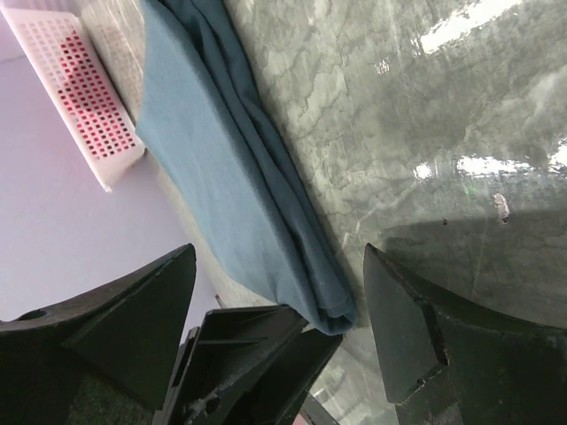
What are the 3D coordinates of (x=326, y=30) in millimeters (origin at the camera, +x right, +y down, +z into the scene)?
(12, -61, 117)

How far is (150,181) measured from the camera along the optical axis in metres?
0.881

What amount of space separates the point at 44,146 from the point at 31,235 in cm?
21.0

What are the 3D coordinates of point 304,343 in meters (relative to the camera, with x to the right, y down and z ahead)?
(0.010, 0.094, 0.244)

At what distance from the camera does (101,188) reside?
0.845m

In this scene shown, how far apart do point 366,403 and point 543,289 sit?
223 millimetres

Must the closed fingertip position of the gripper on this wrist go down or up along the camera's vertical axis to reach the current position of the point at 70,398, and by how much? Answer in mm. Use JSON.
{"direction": "down", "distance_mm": 19}

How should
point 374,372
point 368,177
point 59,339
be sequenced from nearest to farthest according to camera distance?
point 59,339 → point 368,177 → point 374,372

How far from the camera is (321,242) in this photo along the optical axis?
18.5 cm

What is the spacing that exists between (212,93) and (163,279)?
0.093m

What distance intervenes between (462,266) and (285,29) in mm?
109

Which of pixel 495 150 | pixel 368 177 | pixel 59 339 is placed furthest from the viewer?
pixel 368 177

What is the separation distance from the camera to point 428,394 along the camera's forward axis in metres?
0.079

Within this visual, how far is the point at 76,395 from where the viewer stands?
0.228 ft

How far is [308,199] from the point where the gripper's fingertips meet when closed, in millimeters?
45

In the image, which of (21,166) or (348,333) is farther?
(21,166)

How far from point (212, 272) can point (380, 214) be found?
666 mm

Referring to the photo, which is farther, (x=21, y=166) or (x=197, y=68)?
(x=21, y=166)

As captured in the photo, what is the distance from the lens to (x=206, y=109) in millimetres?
173

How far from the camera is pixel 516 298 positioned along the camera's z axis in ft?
0.336

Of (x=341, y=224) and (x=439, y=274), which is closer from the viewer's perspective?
(x=439, y=274)

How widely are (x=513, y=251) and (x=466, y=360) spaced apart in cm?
4.8

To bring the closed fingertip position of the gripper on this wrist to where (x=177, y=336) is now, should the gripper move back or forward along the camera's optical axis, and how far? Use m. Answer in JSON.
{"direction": "back", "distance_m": 0.023}

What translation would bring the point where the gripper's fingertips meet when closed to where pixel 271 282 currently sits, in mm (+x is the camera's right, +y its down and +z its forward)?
(-7, 30, 86)

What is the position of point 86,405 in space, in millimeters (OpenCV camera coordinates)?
(-44, 42, 74)

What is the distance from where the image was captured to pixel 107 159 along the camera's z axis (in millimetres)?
640

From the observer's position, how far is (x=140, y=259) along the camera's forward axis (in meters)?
0.885
